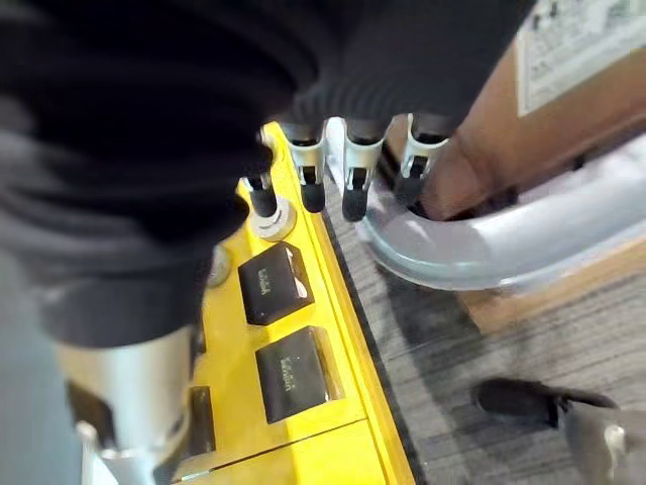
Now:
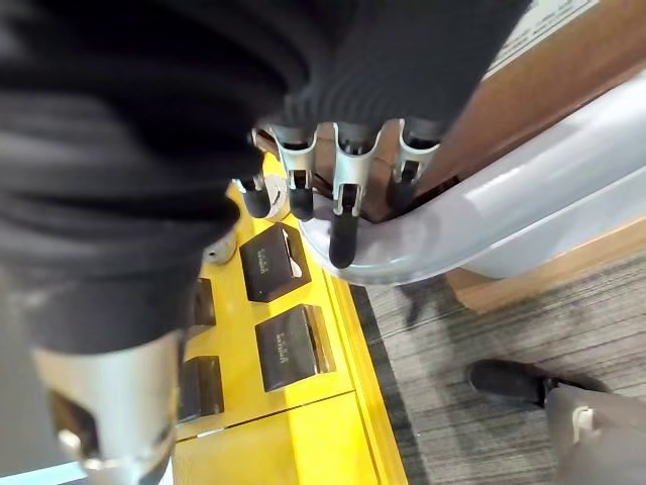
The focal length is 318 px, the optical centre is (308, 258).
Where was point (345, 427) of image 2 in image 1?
[358, 460]
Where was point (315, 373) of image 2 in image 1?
[325, 400]
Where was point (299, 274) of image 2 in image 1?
[304, 294]
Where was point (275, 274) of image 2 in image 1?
[277, 294]
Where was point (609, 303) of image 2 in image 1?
[608, 320]
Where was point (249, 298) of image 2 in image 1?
[249, 321]
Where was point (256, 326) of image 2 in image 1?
[257, 352]
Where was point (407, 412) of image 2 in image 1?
[412, 440]
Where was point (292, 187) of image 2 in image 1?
moved
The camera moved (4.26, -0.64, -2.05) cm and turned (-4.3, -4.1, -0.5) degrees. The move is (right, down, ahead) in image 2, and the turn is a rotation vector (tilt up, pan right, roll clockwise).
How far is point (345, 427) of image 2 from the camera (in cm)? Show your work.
Match in image 1: (358, 460)
Lens distortion: small
With the camera's turn undone = (358, 460) rotated by (4.3, 4.1, 0.5) degrees = (377, 431)
Shift in x = 377 - 345 = 32 px
Pixels from centre = 377 - 308 = 69 px
Depth = (focal length * move right - pixels from centre * move ahead) / shift = (318 * 4.26 - 69 * (-2.05)) / 32 = (1354.68 - (-141.45)) / 32 = 1496.13 / 32 = 46.8 cm
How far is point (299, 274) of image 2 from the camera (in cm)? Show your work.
Match in image 1: (304, 294)
Lens distortion: small
With the camera's turn undone = (304, 294) rotated by (4.3, 4.1, 0.5) degrees = (327, 270)
Shift in x = 327 - 299 = 28 px
Pixels from centre = 327 - 308 = 19 px
Depth = (focal length * move right - pixels from centre * move ahead) / shift = (318 * 4.26 - 19 * (-2.05)) / 28 = (1354.68 - (-38.95)) / 28 = 1393.63 / 28 = 49.8 cm
